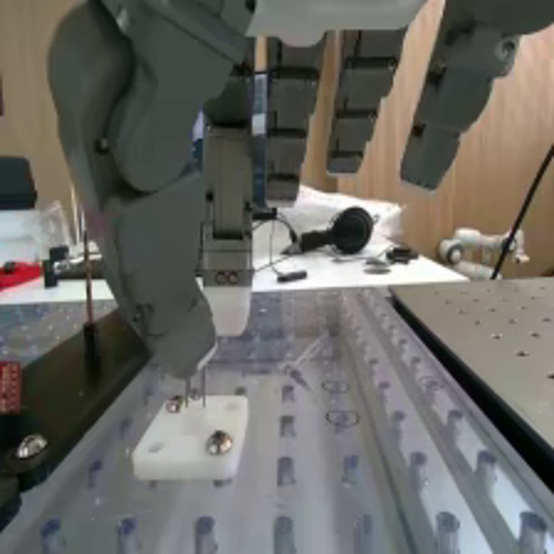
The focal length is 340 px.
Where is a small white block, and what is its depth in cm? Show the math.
Position in the image: (174, 448)
Opposite edges: (144, 437), (243, 437)
Size in pixels = 243 − 144 = 99 px
Actual size ≈ 3.9 cm
Distance from the camera = focal length × actual size / size in pixels = 340 × 3.9 / 99 = 13.4 cm
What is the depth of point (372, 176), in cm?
247.0
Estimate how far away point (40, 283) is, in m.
0.84
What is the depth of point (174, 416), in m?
0.14
